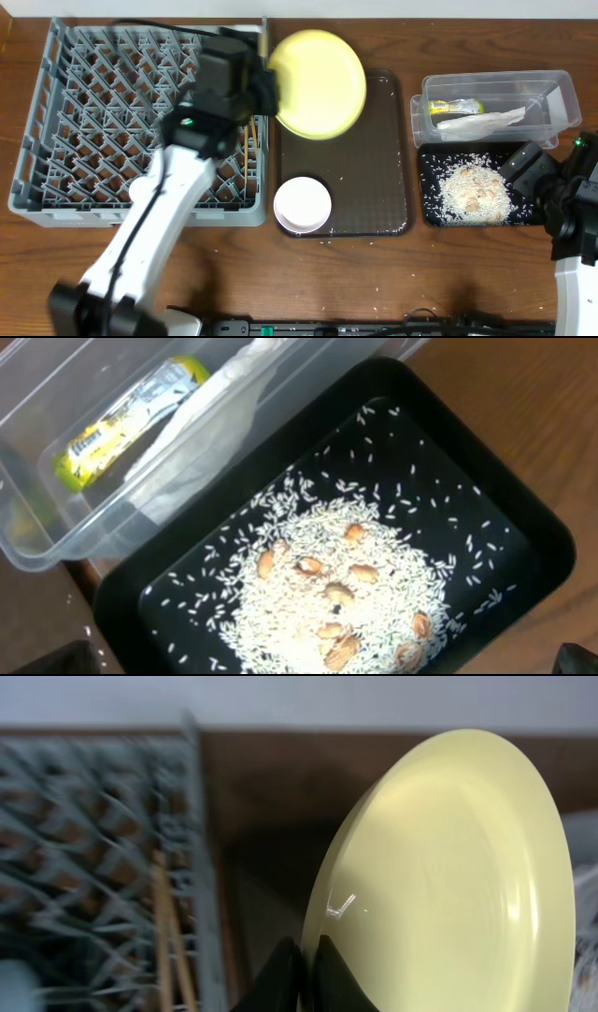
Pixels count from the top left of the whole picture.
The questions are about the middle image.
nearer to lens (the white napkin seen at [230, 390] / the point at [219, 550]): The white napkin seen at [230, 390]
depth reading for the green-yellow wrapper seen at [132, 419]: 34.6 centimetres
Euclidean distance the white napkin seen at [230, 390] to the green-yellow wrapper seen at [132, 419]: 10.5 centimetres
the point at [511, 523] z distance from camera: 30.0 centimetres
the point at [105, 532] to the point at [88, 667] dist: 20.5 centimetres
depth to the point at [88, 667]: 9.3 centimetres
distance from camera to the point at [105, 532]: 28.3 centimetres
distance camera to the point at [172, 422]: 33.2 centimetres
